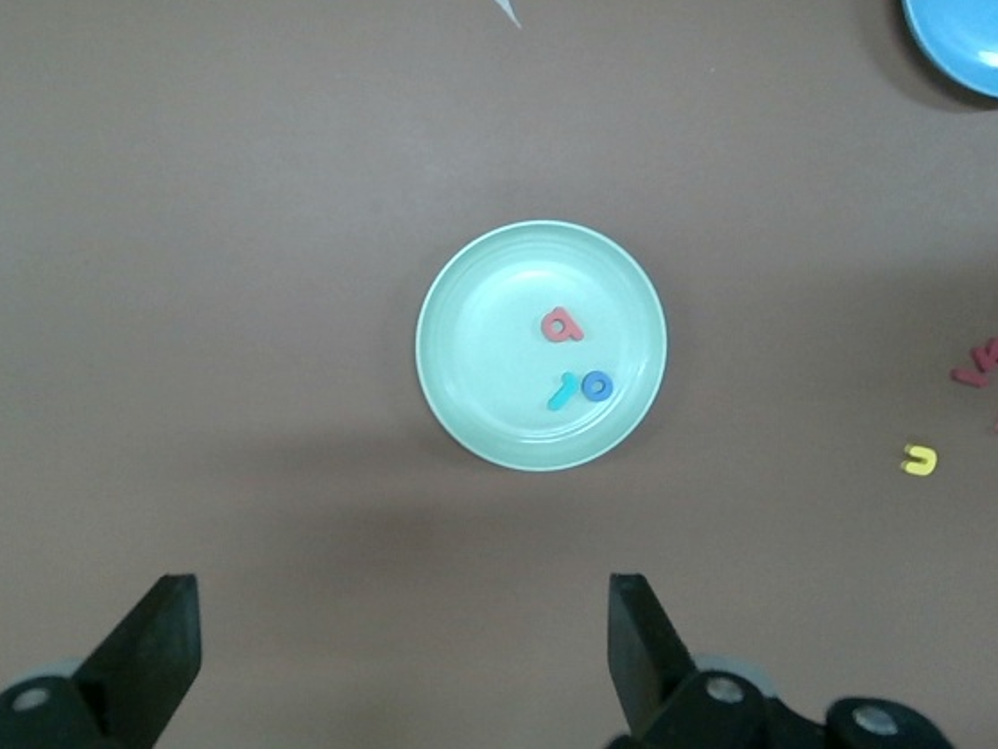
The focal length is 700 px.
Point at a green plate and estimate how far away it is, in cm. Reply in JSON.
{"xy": [493, 373], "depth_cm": 56.1}
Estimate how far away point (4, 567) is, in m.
0.567
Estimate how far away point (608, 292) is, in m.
0.560
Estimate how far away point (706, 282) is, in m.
0.570
